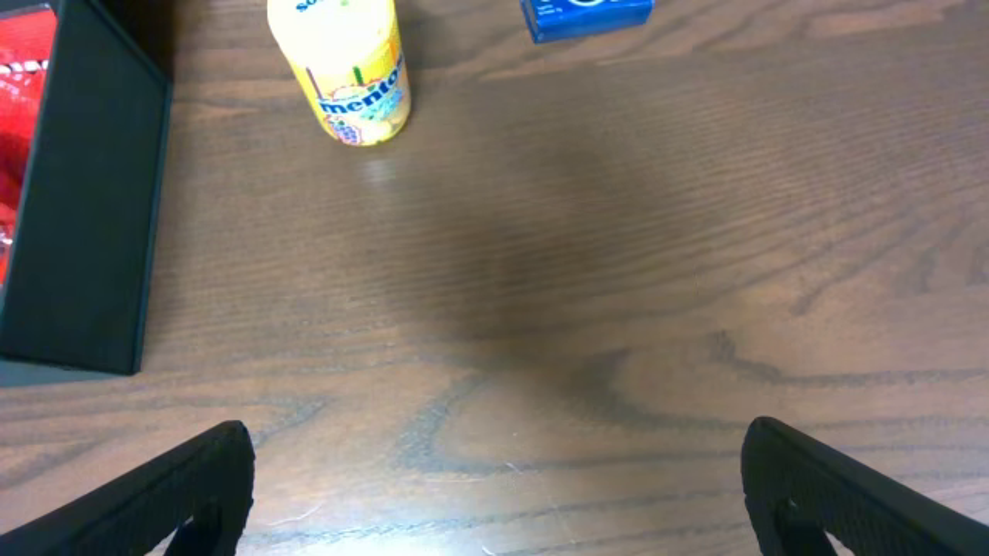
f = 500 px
### How far is the yellow bottle in front of your fingers, counting only the gripper's forward direction in inches?
6.7

### You're trying to reach the yellow bottle. Move left or right?
left

### Work out whether, in its camera frame, the gripper shifts up or down to point straight at the yellow bottle.
up

